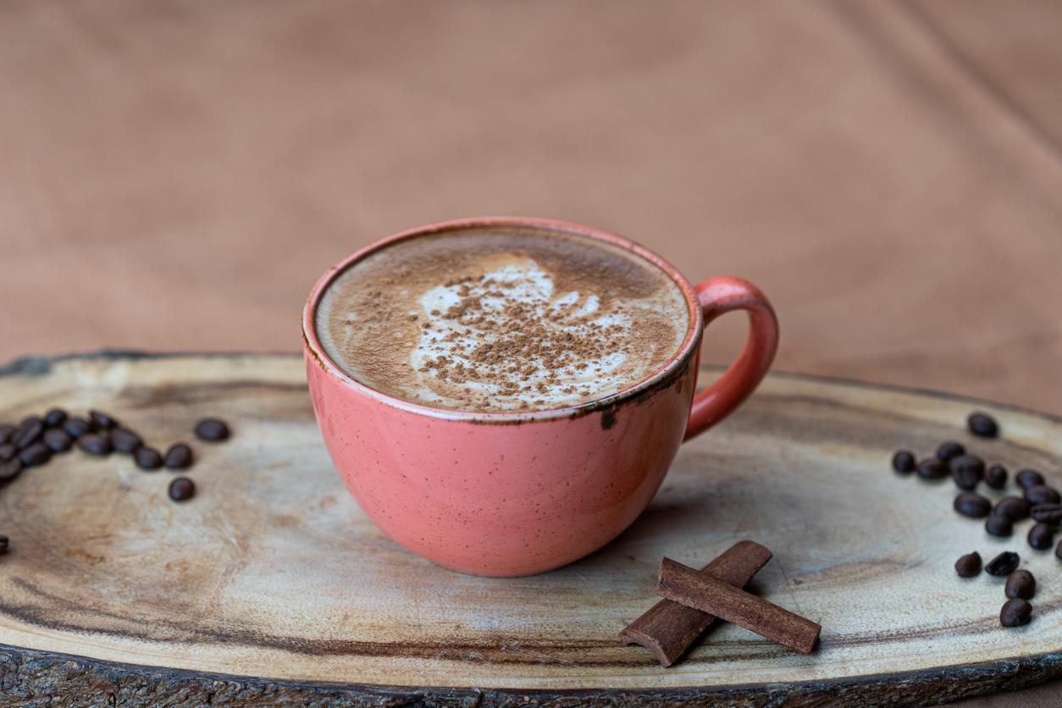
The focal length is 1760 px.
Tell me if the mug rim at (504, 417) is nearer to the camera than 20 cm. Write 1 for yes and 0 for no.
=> 0
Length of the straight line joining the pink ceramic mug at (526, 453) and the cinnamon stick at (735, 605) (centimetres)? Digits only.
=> 7.1
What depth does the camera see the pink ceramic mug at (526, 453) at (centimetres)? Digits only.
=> 41.9
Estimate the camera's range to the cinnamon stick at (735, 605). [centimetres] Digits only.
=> 44.5
